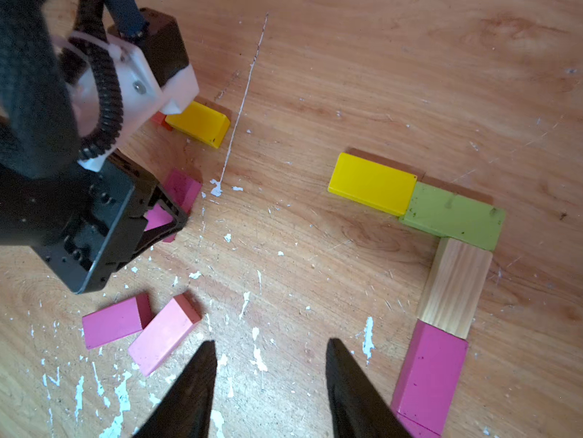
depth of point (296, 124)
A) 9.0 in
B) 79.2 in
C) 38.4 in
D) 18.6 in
A
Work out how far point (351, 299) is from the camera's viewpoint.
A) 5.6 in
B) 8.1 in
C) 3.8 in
B
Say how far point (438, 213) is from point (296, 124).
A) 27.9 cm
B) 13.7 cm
B
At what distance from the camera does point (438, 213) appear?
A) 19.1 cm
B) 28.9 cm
A
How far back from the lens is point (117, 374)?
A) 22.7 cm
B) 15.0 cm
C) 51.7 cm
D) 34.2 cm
A
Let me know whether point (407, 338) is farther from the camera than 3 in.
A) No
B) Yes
B
